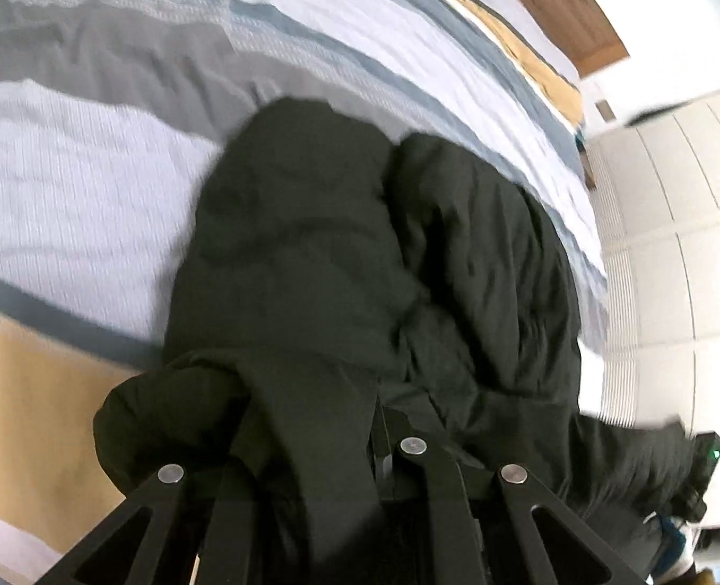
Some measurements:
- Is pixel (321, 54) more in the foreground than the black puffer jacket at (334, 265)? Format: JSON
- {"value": false}
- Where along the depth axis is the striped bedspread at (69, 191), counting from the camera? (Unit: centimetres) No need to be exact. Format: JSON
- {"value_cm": 16}
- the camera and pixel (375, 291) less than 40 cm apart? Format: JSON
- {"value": true}
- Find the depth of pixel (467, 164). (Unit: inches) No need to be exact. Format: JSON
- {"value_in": 10}
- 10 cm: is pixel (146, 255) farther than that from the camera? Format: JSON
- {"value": true}
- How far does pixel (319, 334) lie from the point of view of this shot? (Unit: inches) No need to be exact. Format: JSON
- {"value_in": 7}
